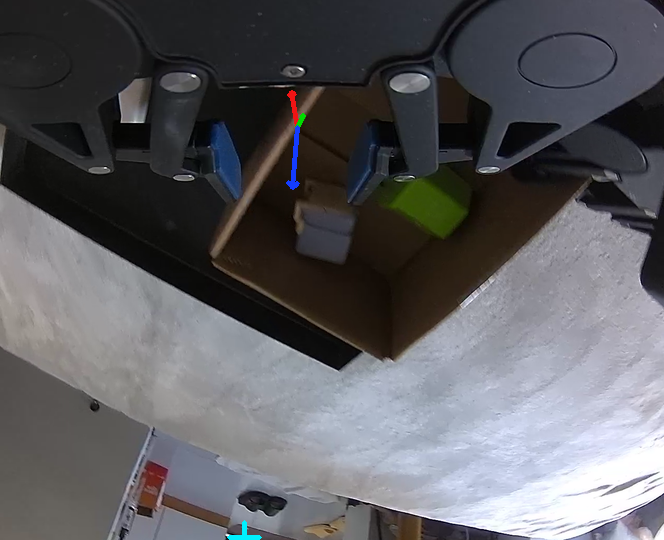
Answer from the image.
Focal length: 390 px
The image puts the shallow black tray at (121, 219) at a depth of 0.319 metres.
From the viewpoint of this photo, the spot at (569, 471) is 0.585 metres away.
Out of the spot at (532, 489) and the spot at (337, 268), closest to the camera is the spot at (337, 268).
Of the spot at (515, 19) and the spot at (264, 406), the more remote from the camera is the spot at (264, 406).
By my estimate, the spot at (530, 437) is 0.504 metres from the camera.
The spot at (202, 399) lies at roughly 0.511 metres from the camera.
